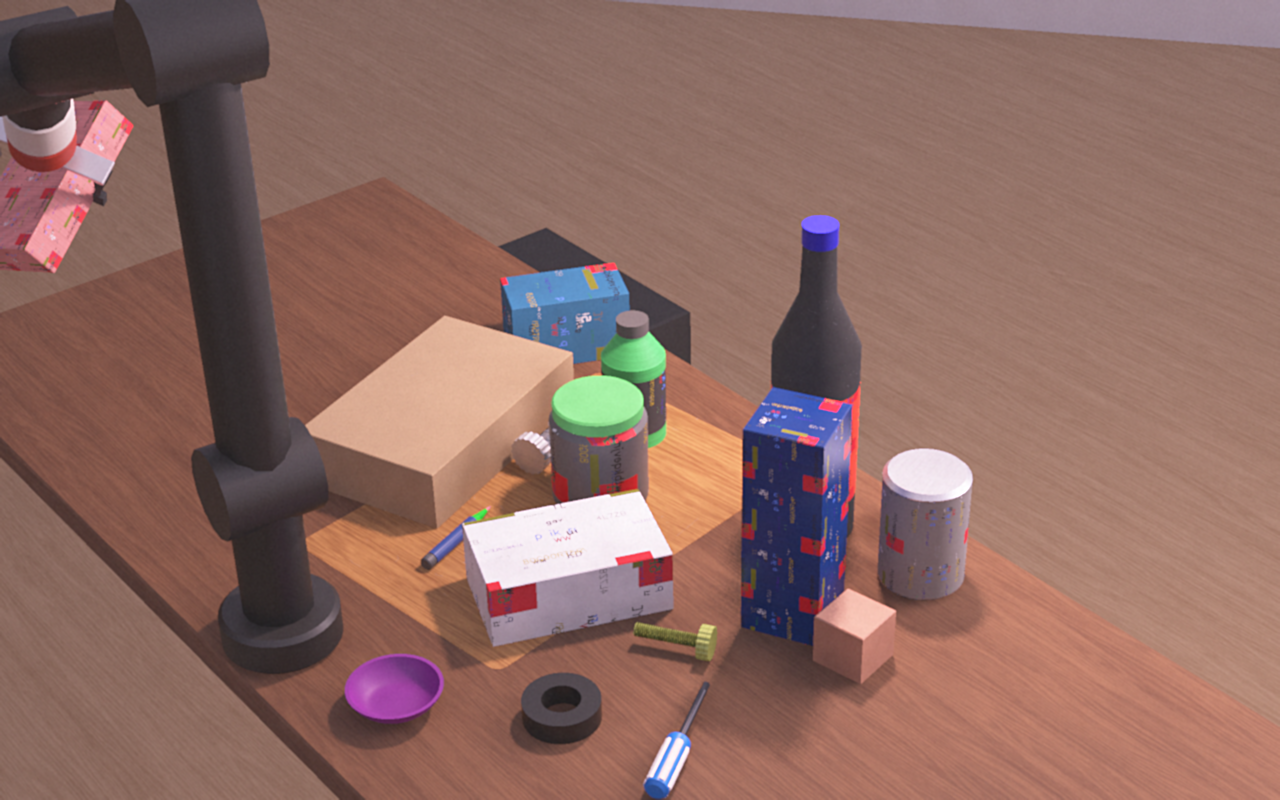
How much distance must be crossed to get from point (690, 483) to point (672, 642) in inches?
9.49

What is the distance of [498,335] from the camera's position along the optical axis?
6.490 ft

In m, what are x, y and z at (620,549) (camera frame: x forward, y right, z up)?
(1.683, -0.016, -0.124)

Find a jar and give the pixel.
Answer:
[598, 439]

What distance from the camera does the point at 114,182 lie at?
4502 mm

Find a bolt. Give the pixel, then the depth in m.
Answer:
[682, 638], 1.650 m

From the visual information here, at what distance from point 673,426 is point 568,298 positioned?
0.573ft

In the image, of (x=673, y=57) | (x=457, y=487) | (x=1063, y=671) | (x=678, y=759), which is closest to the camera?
(x=678, y=759)

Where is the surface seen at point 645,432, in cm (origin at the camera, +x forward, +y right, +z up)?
(179.6, 0.5, -2.9)

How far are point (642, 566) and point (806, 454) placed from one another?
192 millimetres

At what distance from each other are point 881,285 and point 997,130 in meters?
0.781

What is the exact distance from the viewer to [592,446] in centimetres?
176.6

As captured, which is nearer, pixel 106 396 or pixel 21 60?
pixel 21 60

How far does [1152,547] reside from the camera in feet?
10.848

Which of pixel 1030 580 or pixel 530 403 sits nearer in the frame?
pixel 1030 580

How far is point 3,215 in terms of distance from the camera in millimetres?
1892

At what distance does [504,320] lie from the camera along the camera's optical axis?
2.058 m

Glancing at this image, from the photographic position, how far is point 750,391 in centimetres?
372.7

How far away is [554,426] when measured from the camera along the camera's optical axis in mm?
1788
